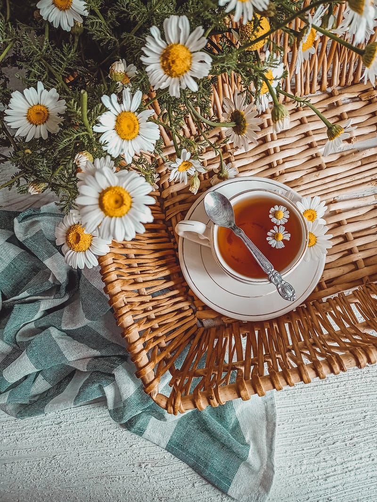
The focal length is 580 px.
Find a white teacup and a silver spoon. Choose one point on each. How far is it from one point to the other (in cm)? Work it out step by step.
White teacup: at (212, 229), depth ≈ 54.3 cm
Silver spoon: at (227, 221), depth ≈ 54.3 cm
Gap across the image ≈ 1.6 cm
Depth gap = 54.3 - 54.3 = 0.0 cm
Straight-line distance = sqrt(gap across the image^2 + depth gap^2) = sqrt(1.6^2 + 0.0^2) = 1.6 cm
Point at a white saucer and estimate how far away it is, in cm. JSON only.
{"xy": [232, 288], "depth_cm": 57.1}
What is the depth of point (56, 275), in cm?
66.4
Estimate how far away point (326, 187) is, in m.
0.620
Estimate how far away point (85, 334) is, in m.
0.680
